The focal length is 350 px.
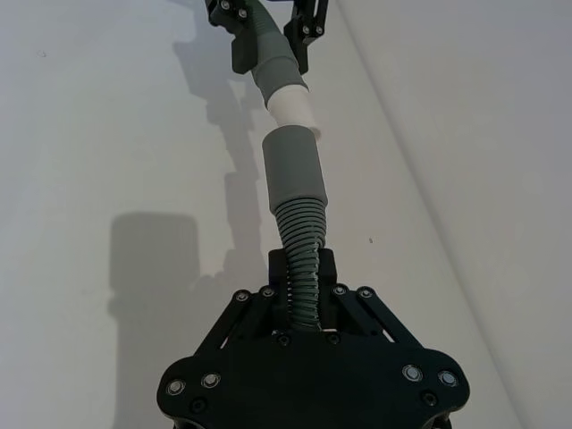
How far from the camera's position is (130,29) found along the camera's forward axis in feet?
1.067

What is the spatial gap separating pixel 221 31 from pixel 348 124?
0.185 m

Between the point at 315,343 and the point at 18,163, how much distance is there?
0.233 metres

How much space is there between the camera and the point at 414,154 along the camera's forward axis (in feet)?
1.708

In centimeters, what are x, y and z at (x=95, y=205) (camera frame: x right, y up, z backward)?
(-13.6, 0.7, -24.7)

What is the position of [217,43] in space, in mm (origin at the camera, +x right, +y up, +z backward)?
(-76, 186, -379)

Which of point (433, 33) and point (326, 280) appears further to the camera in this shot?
point (433, 33)

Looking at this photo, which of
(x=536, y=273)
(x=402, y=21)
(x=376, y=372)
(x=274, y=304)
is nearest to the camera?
(x=376, y=372)

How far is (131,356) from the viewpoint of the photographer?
219 mm

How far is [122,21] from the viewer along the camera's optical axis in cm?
32.5

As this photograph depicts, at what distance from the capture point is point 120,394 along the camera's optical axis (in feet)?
0.683

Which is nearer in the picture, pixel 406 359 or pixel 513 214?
pixel 406 359

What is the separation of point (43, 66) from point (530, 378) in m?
0.612

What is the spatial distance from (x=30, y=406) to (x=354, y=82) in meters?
0.489

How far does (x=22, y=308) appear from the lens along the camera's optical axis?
0.202m

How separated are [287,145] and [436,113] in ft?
1.394

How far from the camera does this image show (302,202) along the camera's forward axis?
16.8 cm

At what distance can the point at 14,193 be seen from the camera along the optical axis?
221 millimetres

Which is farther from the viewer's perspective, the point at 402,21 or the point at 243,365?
the point at 402,21

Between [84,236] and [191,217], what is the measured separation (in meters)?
0.076

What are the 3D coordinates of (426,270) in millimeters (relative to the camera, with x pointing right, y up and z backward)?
(161, -65, -407)

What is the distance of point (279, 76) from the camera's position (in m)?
0.207

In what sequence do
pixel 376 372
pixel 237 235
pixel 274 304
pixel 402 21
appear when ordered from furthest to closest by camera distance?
1. pixel 402 21
2. pixel 237 235
3. pixel 274 304
4. pixel 376 372
